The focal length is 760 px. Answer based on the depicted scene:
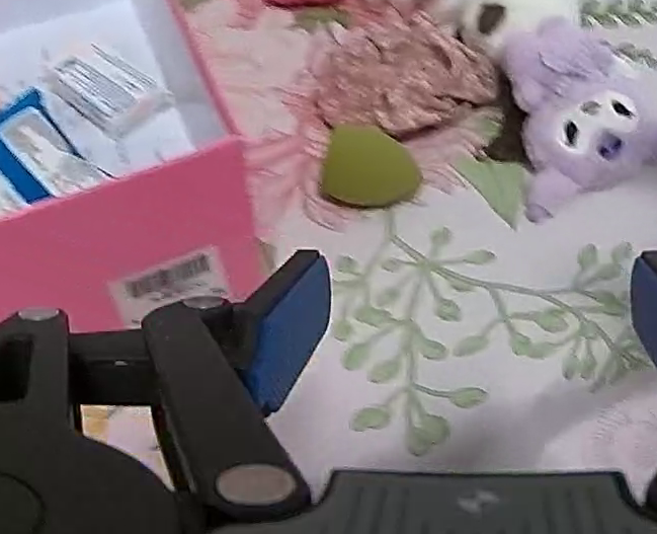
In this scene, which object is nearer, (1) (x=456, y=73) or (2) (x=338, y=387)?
(2) (x=338, y=387)

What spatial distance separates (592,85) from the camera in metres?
0.388

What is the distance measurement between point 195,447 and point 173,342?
0.076 feet

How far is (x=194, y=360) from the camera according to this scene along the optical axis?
3.63 inches

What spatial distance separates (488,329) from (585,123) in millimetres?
128

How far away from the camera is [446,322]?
0.358 meters

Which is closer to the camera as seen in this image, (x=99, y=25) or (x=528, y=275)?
(x=528, y=275)

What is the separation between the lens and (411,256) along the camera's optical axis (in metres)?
0.383

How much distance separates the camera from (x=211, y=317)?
0.356ft

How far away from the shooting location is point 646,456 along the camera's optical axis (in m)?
0.308

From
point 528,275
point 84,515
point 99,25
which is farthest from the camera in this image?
point 99,25

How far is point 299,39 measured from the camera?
19.33 inches

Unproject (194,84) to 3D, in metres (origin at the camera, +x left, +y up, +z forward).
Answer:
(0.062, 0.081, 0.336)

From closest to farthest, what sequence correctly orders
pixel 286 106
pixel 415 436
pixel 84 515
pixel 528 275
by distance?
pixel 84 515 → pixel 415 436 → pixel 528 275 → pixel 286 106

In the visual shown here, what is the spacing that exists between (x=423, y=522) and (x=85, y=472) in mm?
33

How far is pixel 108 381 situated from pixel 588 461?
10.28 inches

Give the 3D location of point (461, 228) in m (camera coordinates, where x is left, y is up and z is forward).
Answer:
(-0.069, 0.020, 0.392)

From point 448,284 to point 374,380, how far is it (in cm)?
6.6

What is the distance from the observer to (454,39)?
1.404 feet

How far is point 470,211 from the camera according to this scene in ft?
1.305

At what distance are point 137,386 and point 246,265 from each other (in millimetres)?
240

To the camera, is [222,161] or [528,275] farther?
[528,275]

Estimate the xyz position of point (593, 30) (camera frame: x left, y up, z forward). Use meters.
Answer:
(-0.186, 0.164, 0.489)
